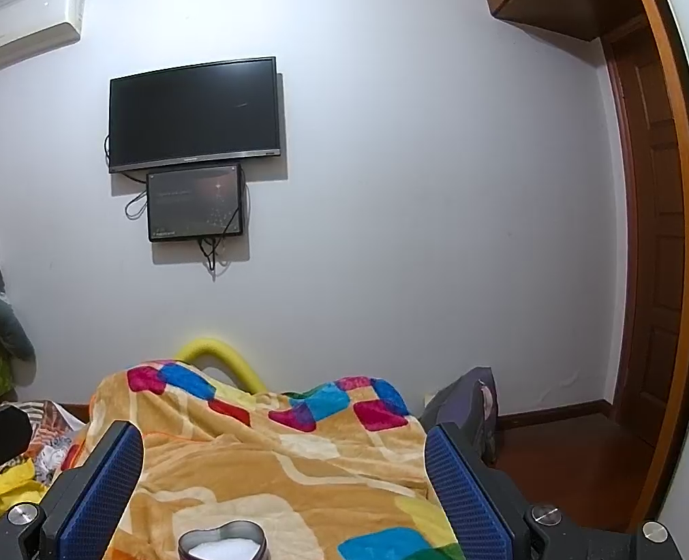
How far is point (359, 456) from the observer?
2.659 feet

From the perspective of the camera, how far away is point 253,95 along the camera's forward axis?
1560 mm

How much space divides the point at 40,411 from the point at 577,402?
2.431m

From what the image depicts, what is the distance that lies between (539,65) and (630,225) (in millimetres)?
902

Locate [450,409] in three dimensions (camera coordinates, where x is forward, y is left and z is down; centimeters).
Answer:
(161.9, -44.3, 51.0)

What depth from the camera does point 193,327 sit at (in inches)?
66.24

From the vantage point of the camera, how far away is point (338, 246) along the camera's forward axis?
1725 mm

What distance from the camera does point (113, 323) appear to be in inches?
64.39

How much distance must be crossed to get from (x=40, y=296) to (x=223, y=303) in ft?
2.951

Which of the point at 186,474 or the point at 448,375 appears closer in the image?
the point at 186,474

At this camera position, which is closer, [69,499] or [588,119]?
[69,499]

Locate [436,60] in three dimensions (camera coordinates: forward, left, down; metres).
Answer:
(1.705, -0.447, -0.997)

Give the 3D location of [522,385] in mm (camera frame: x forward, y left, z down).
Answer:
(1901, -890, 490)

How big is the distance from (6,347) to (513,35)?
287.2 centimetres

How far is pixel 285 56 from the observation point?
1.628 m

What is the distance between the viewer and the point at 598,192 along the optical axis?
1.859 m

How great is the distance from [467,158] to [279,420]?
1.369m

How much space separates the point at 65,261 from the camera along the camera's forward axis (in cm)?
158.2

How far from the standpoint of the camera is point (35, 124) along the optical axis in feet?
4.925

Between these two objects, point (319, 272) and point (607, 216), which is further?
point (607, 216)

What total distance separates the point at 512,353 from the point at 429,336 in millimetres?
443

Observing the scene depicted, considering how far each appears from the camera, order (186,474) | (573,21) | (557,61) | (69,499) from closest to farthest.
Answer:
(69,499)
(186,474)
(573,21)
(557,61)

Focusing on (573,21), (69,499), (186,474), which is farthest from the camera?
(573,21)
